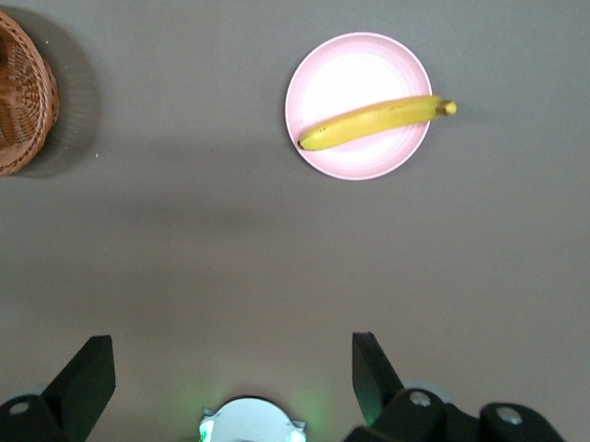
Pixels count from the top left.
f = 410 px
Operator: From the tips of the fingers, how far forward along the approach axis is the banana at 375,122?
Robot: 37cm
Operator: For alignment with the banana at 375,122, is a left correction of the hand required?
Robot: no
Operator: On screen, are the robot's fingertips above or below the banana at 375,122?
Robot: below
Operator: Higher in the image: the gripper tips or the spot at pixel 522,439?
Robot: the gripper tips
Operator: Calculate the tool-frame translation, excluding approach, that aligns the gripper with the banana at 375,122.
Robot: right 16cm, up 11cm
